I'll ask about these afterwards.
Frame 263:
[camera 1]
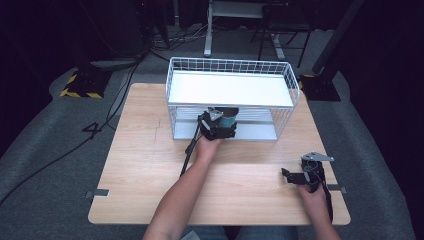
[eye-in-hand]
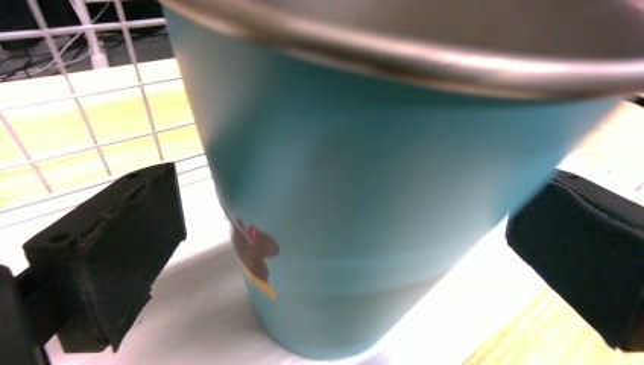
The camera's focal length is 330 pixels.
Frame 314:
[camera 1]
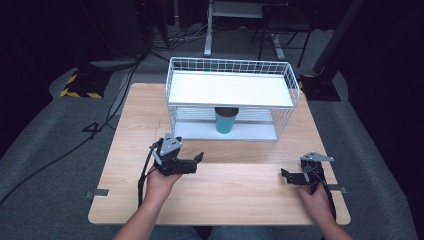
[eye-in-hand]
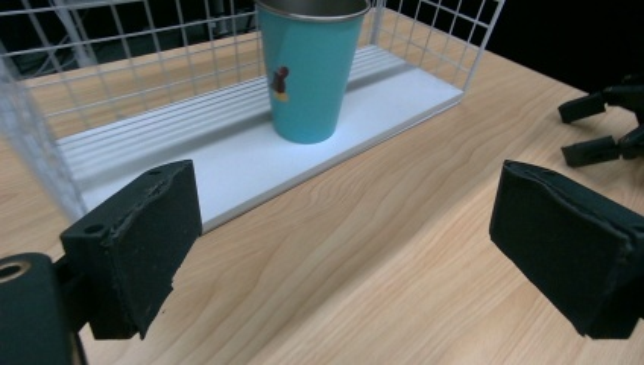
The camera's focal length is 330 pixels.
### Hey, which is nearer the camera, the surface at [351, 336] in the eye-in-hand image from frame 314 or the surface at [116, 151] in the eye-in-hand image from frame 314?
the surface at [351, 336] in the eye-in-hand image from frame 314

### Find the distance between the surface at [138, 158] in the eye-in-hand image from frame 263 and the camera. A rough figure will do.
about 20 centimetres

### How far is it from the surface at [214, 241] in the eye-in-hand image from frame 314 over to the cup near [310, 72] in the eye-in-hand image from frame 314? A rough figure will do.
about 14 centimetres

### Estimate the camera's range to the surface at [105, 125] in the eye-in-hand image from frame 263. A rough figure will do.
about 22 centimetres

